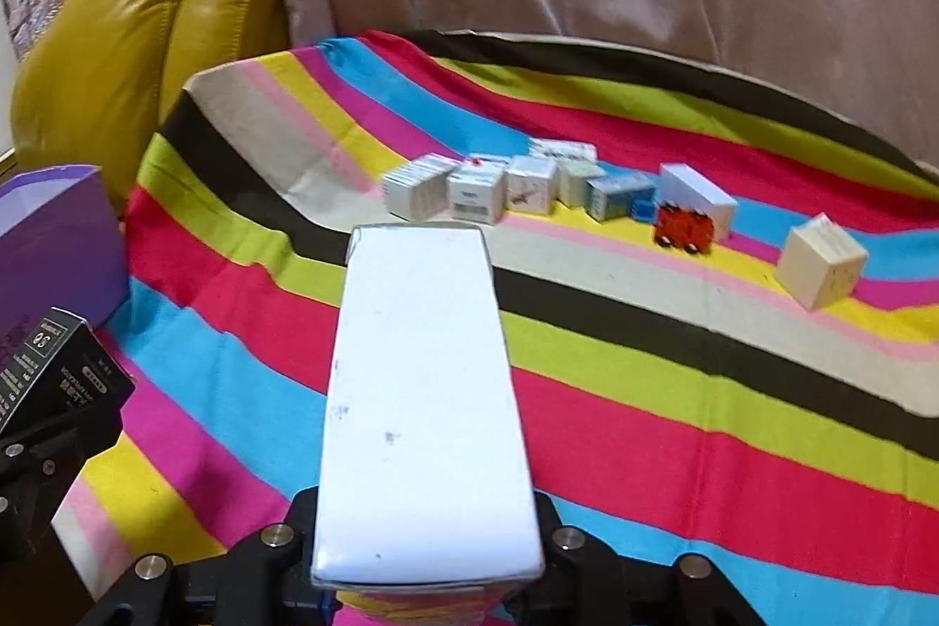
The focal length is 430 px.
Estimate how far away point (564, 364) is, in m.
0.244
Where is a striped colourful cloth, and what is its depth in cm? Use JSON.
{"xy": [702, 414], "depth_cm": 20.6}
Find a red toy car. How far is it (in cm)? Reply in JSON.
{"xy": [679, 227], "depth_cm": 30.8}
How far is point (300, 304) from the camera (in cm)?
30.5
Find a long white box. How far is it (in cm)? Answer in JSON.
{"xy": [425, 487], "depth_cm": 6.9}
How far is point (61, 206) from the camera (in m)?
0.218
